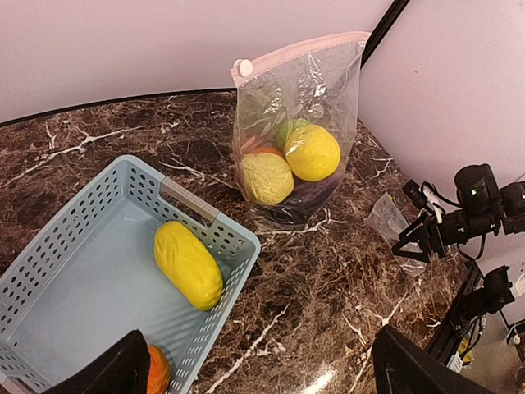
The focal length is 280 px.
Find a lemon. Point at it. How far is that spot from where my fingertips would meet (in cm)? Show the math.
Where the fingertips would meet: at (262, 347), depth ≈ 9.2 cm
Lemon: at (188, 264), depth ≈ 31.1 cm
Ahead = object depth - fingertip depth = 31.1 - 9.2 = 21.9 cm
Right of the fingertips ≈ -8.0 cm
Down from the fingertips ≈ 2.2 cm
Straight-line distance = √(ahead² + right² + down²) = √(21.9² + (-8.0)² + 2.2²) = 23.4 cm
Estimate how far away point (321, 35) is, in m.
0.657
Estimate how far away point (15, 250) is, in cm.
27.3
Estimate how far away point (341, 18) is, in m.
0.632
